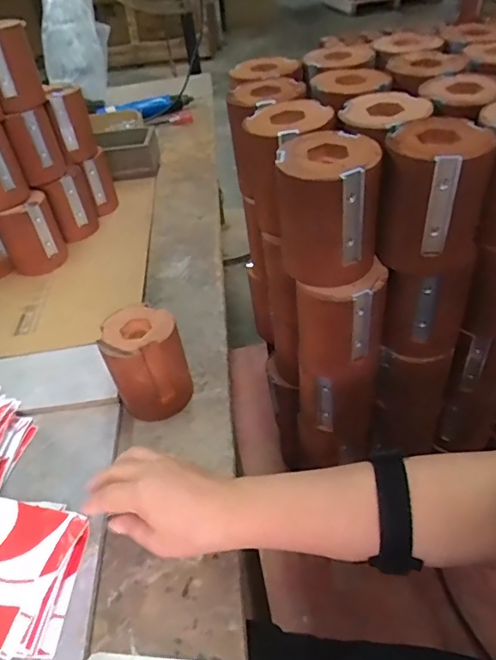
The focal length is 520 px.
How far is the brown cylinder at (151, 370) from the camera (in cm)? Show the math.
Edge pixels: (128, 306), (165, 419)
Physical size ≈ 12.5 cm
Size in pixels = √((165 − 128)² + (419 − 306)²) = 119 px
Distance = focal length × physical size / size in pixels = 520 × 12.5 / 119 = 54.6 cm
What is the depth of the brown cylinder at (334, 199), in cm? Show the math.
Edge pixels: (328, 130), (328, 287)
Physical size ≈ 12.8 cm
Size in pixels = 287 − 130 = 157 px
Distance = focal length × physical size / size in pixels = 520 × 12.8 / 157 = 42.4 cm
